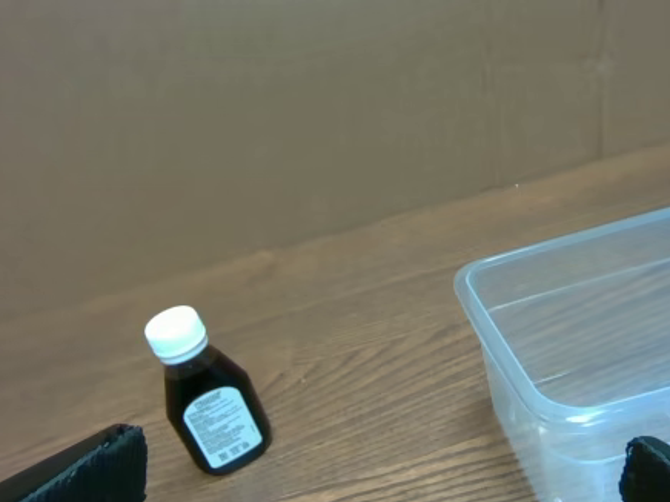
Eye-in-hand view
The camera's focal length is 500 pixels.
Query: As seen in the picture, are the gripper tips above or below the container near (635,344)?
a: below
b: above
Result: a
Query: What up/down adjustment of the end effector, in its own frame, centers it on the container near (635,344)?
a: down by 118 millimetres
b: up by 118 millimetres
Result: a
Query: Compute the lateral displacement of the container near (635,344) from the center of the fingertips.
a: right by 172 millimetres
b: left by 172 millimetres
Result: a
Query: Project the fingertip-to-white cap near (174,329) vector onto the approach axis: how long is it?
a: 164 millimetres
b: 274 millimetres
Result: a
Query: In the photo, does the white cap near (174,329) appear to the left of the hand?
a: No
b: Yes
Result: b
